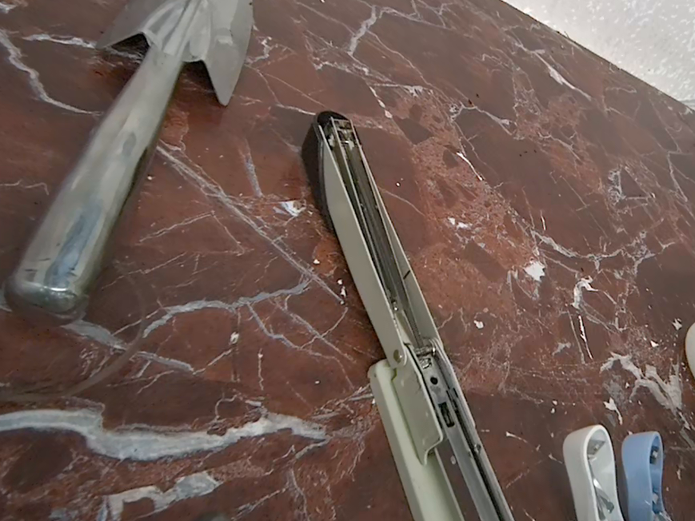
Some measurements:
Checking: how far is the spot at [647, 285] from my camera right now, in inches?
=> roughly 16.5 in
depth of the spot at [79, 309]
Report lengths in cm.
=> roughly 22.7 cm
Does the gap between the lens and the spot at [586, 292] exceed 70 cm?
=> no
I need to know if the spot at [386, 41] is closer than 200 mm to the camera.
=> no
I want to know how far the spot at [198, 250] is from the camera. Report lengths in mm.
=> roughly 276 mm
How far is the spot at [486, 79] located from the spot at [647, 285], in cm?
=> roughly 22.9 cm
